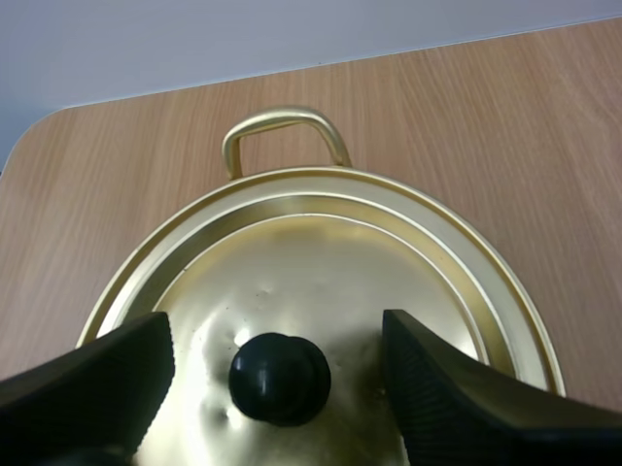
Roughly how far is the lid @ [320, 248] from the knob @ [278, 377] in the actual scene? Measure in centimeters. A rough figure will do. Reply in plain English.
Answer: The distance from the lid @ [320, 248] to the knob @ [278, 377] is 6cm.
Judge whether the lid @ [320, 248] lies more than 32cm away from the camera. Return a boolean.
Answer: False
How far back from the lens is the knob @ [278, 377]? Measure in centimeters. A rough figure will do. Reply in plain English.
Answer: From the viewpoint of this photo, the knob @ [278, 377] is 10cm away.
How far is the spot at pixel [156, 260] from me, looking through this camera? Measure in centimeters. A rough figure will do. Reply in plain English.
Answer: From the lens, the spot at pixel [156, 260] is about 16cm away.
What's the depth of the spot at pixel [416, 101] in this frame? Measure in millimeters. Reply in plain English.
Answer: The spot at pixel [416, 101] appears at a camera distance of 256mm.
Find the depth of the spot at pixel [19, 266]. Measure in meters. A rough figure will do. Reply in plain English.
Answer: The estimated depth of the spot at pixel [19, 266] from the camera is 0.27m.
